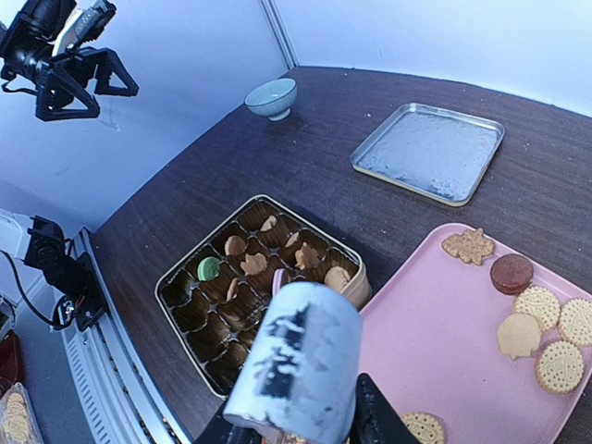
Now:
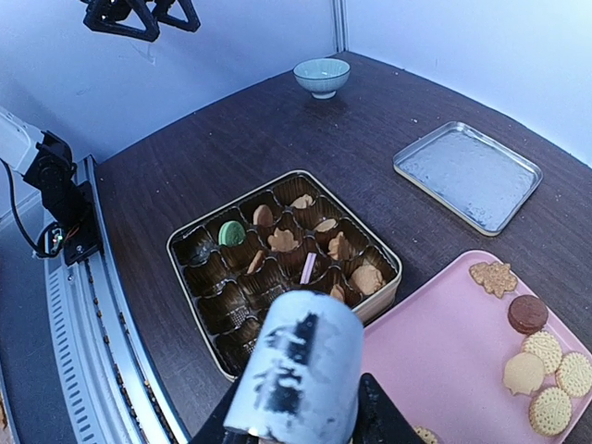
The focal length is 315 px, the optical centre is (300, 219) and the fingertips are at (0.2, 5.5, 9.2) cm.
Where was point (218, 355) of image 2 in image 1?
[211, 380]
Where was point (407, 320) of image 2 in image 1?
[387, 309]
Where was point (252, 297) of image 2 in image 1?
[239, 322]
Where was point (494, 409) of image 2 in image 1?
[496, 379]
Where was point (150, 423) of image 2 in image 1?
out of view
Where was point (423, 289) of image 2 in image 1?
[397, 277]
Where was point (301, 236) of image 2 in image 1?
[267, 256]
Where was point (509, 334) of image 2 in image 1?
[496, 299]
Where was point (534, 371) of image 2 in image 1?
[529, 330]
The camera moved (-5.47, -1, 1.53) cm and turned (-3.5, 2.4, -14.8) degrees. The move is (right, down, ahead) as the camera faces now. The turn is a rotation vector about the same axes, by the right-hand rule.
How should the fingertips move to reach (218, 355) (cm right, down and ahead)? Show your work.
In image 1: (211, 380)
Lens distortion: too large to triangulate
Depth by eye ≈ 23.5 cm
Right of the camera ≈ -6.7 cm
Down from the camera ≈ 11.1 cm
From the fingertips = (right, down, depth) - fingertips = (-6.7, 11.1, 23.5) - (0.2, 5.5, 9.2) = (-6.9, 5.6, 14.3) cm
If I closed now, would that point be between the fingertips? no
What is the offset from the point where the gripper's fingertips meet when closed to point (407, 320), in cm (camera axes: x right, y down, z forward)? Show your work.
In image 1: (387, 309)
Lens distortion: too large to triangulate
Depth by eye ≈ 28.3 cm
Right of the camera ≈ 10.4 cm
Down from the camera ≈ 9.8 cm
From the fingertips = (right, down, depth) - fingertips = (10.4, 9.8, 28.3) - (0.2, 5.5, 9.2) = (10.2, 4.3, 19.1) cm
If I closed now, would that point be between the fingertips? no
